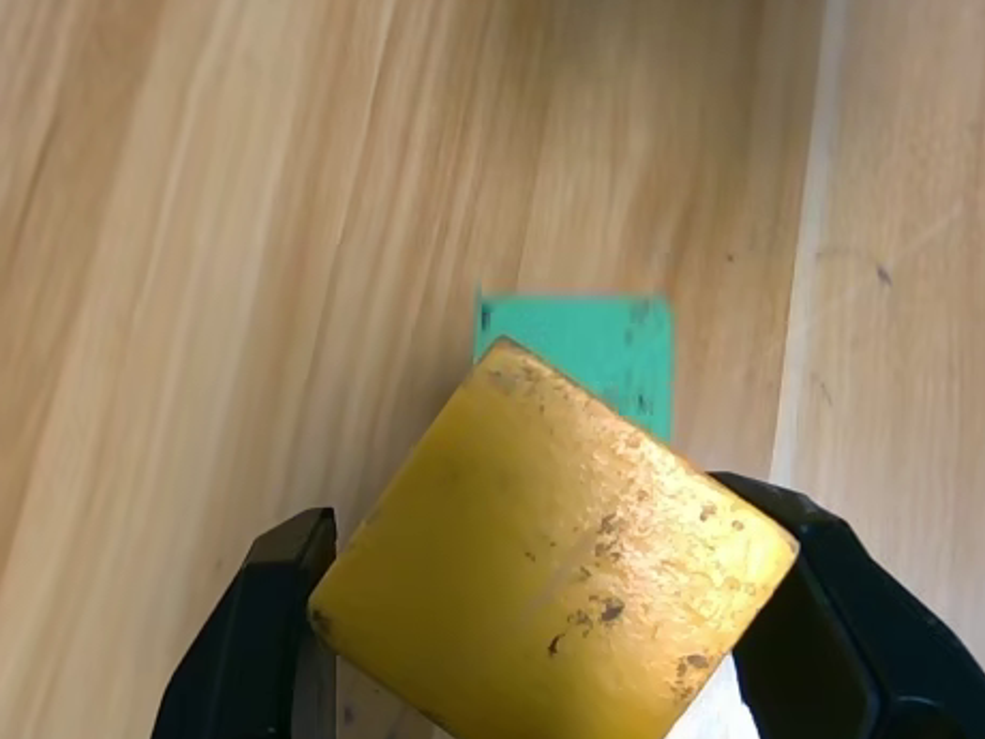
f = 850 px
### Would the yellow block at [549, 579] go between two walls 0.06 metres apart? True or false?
true

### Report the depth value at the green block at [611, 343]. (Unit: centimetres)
It's about 17.1 centimetres away.

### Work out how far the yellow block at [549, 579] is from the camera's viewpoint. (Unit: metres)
0.092 metres from the camera.

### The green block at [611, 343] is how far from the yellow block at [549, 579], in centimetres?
About 9.2 centimetres apart.

